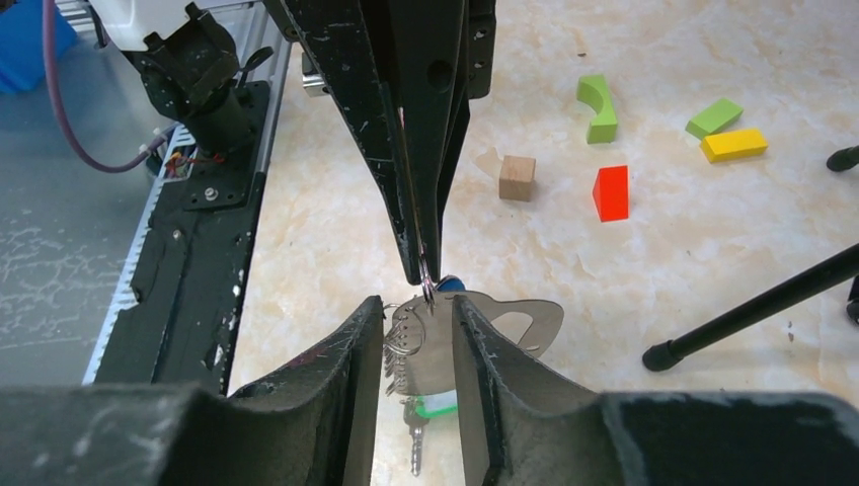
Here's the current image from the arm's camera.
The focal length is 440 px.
Trading the positions of the wooden cube near [517, 167] and the yellow block near [728, 146], which of them, the yellow block near [728, 146] or the wooden cube near [517, 167], moves to the right?
Answer: the wooden cube
Turn this picture through a half turn: is the red block near [613, 176] then on the right or left of it?
Answer: left
Say the yellow block near [728, 146] is blown leftward. Does it drift toward the edge or the middle of the image?
Answer: the middle
Would cropping away the right half of this picture keep the red block near [613, 176] in view?
Answer: no
